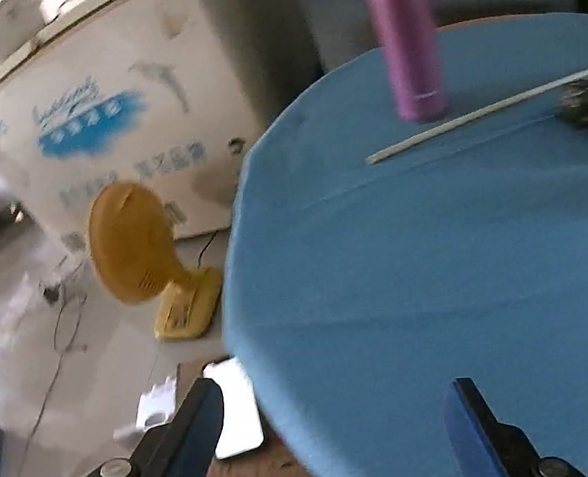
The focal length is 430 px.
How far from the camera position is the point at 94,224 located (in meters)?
1.00

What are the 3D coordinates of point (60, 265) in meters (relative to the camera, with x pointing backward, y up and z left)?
(-1.841, -0.106, 1.136)

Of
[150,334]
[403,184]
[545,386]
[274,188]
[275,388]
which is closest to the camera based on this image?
[545,386]

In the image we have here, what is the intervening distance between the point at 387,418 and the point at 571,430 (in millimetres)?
120

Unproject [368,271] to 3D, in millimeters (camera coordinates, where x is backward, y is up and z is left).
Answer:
(-345, -27, -61)

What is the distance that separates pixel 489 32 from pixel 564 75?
0.717 ft

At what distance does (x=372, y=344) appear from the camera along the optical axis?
295 mm

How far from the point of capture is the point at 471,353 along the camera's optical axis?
0.860ft

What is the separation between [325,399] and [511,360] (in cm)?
13.0

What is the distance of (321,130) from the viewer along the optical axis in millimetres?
540

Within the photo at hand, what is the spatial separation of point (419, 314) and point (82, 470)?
1.20 meters

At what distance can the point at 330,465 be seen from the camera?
0.818ft

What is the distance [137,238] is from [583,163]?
1023 mm

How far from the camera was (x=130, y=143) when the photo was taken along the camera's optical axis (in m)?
1.20

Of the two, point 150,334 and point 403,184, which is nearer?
point 403,184

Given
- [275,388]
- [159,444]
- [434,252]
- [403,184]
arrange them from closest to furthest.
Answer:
[159,444] → [275,388] → [434,252] → [403,184]

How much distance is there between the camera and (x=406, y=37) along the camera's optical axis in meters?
0.41

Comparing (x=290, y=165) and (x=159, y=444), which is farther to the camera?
(x=290, y=165)

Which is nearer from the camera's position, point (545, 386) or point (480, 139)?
point (545, 386)

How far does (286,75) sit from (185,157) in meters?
0.44

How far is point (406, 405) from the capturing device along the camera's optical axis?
0.25 metres

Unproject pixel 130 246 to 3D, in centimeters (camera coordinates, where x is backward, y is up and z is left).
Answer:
(-106.5, -1.5, 43.2)

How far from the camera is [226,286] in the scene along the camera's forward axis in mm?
385
